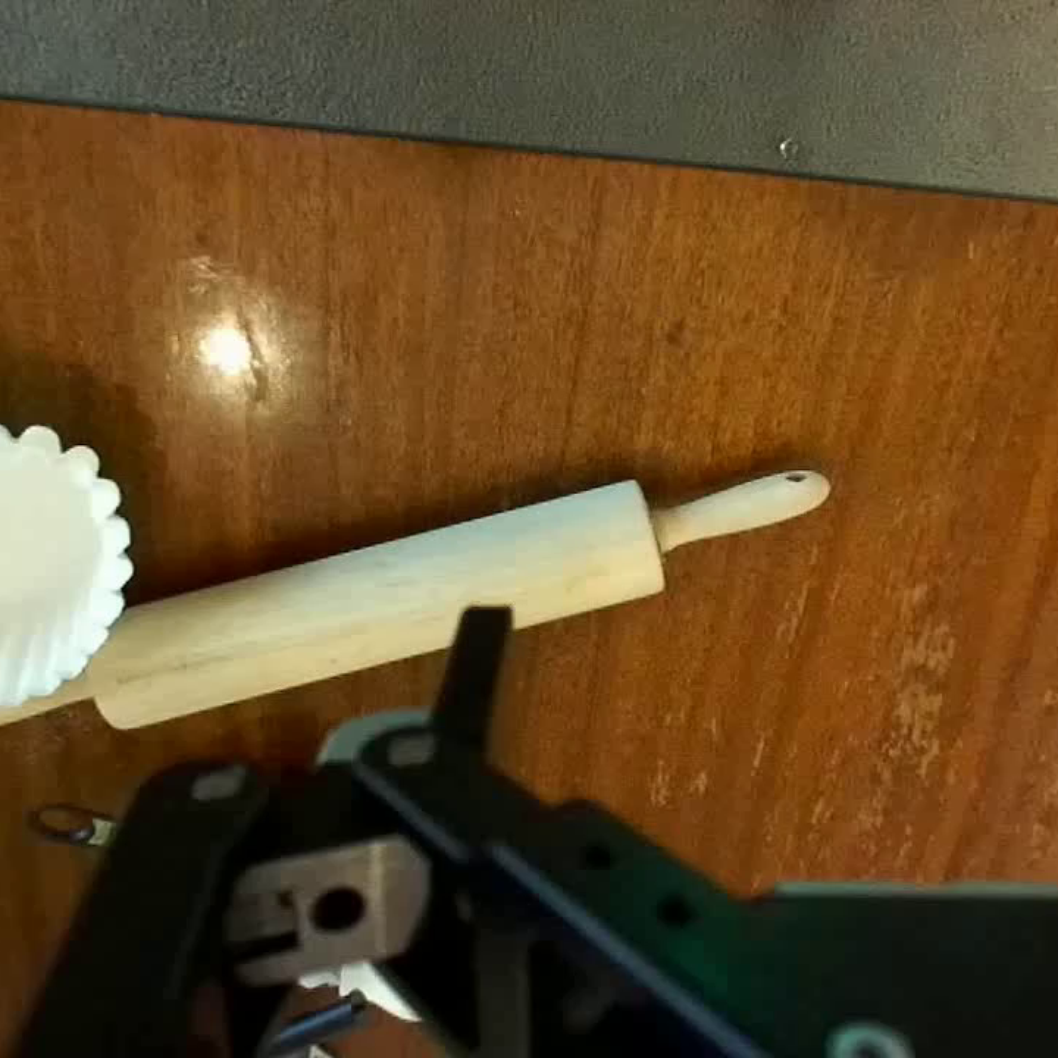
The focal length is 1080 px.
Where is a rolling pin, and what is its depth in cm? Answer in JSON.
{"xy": [309, 622], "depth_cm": 51.1}
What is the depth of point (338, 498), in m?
0.532
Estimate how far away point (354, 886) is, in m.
0.115
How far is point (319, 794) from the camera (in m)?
0.115
